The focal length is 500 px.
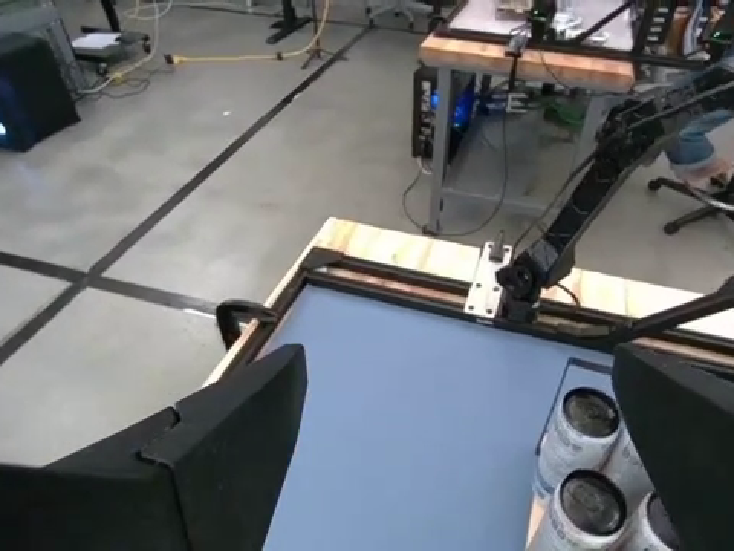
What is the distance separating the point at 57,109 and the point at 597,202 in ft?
11.101

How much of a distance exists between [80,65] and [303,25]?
1.875 meters

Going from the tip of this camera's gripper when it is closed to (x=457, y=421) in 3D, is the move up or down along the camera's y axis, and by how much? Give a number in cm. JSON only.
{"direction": "down", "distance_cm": 18.0}

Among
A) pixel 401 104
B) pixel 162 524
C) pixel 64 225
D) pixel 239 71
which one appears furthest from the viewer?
pixel 239 71

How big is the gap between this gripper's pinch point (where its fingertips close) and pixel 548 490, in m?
0.472

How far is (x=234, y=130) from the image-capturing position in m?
3.129

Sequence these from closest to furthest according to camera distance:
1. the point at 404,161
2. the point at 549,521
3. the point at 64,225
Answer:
the point at 549,521
the point at 64,225
the point at 404,161

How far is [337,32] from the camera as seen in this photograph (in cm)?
447.4

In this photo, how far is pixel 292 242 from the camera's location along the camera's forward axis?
7.544ft

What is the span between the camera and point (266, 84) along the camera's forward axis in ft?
11.952

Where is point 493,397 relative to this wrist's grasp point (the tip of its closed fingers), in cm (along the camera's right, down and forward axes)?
(16.1, 15.4, 58.4)

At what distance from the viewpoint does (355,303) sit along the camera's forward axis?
0.839 m

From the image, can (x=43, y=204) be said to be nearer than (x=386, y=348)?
No

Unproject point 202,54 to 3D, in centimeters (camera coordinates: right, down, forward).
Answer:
(-130.0, -176.5, 408.6)

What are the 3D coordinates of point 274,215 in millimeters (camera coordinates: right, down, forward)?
(-442, -294, 2470)

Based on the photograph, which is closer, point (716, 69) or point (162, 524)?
point (162, 524)

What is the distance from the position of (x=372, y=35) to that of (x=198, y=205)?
109.43 inches

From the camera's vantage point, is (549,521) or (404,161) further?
(404,161)

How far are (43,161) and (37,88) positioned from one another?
0.427 m

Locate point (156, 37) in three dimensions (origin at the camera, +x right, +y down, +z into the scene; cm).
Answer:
(-177.8, -202.8, 439.2)

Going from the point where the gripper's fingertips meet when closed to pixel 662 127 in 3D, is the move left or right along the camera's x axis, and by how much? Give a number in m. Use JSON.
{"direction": "right", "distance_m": 0.270}

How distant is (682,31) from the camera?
1835 millimetres

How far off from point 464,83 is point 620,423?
189.5 cm

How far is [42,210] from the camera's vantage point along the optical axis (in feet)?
8.332

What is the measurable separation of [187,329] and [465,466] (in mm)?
1526

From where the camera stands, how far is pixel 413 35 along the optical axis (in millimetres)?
4486

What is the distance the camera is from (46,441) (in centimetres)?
159.8
